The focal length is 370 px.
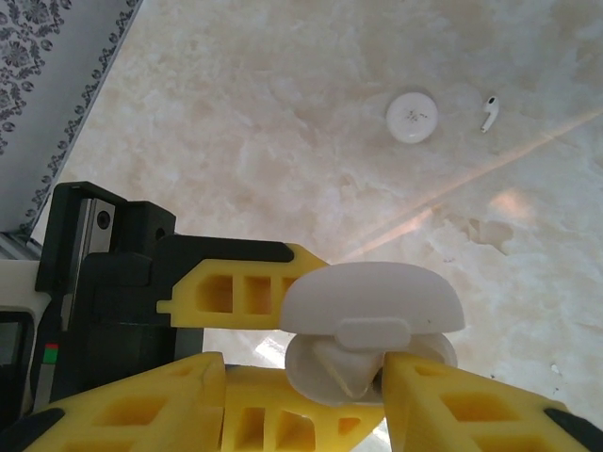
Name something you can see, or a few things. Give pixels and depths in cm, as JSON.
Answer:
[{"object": "white charging case", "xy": [377, 299], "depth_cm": 8.4}, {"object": "round white disc-like case", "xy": [412, 117], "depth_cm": 35.5}]

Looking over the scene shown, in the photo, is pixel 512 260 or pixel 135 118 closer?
pixel 512 260

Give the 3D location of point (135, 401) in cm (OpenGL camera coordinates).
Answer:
(-3.2, -3.3, -7.1)

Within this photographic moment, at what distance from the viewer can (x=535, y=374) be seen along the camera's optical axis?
32.4cm

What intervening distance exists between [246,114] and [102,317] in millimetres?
368

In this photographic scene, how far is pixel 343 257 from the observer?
385mm

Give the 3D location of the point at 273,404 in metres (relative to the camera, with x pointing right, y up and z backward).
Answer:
(-0.007, -0.046, -0.098)

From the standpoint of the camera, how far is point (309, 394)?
96 millimetres

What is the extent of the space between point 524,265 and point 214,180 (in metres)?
0.335

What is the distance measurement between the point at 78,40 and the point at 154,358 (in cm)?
56.3

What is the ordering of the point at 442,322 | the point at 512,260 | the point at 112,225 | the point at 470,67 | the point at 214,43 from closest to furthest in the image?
1. the point at 442,322
2. the point at 112,225
3. the point at 512,260
4. the point at 470,67
5. the point at 214,43

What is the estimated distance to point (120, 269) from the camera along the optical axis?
0.102 metres

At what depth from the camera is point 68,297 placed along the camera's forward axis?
0.105 meters

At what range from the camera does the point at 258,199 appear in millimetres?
419

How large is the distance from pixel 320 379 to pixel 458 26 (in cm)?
39.6

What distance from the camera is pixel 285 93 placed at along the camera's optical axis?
419mm

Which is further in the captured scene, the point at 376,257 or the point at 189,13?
the point at 189,13

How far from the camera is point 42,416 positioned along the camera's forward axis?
0.062 m
